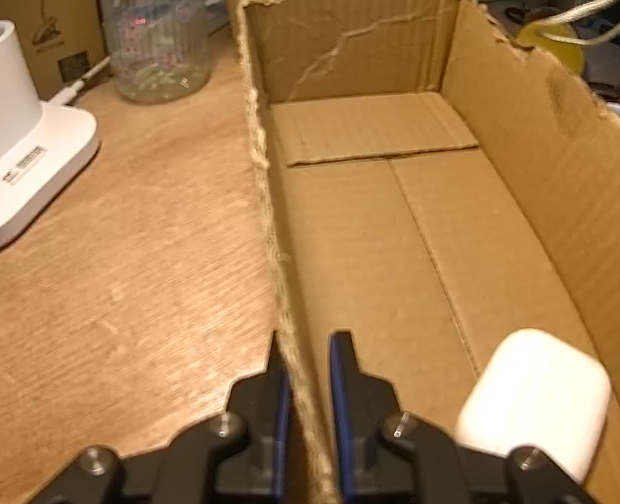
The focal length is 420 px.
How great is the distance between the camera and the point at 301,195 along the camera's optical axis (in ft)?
0.594

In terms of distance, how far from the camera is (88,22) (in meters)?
0.211

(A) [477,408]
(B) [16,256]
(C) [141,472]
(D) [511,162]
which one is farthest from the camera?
(D) [511,162]

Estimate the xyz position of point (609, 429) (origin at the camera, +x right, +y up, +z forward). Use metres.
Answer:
(0.112, -0.067, 0.117)

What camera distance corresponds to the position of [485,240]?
0.168m

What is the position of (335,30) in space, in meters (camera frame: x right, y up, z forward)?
(0.014, 0.115, 0.197)

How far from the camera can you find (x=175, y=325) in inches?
5.55

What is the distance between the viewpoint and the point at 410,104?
225 millimetres

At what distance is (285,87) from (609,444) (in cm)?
22.8

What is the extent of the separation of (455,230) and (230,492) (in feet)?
0.459

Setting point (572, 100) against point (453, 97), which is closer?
point (572, 100)

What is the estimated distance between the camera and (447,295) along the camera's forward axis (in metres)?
0.153

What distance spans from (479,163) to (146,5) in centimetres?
18.9

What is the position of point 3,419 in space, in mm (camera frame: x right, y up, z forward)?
(-107, -60, 110)

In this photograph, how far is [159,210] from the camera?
175mm

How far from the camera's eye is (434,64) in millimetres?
220

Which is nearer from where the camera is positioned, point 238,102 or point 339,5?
point 339,5

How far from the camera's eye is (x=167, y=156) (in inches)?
7.78

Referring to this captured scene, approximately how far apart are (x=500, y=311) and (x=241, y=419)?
0.365 feet

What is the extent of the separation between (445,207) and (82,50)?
0.784 ft

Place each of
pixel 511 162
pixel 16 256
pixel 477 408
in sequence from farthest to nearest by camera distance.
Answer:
1. pixel 511 162
2. pixel 16 256
3. pixel 477 408

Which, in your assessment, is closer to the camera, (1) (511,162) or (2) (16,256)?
(2) (16,256)

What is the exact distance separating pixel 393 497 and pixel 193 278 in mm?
111
